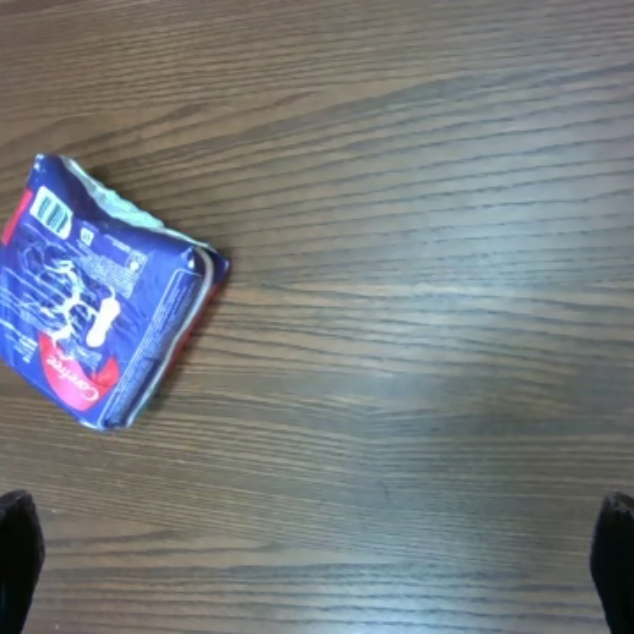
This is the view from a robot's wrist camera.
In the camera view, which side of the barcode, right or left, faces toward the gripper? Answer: Right.
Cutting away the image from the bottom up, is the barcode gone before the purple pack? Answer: No.
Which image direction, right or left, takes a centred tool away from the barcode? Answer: Right.
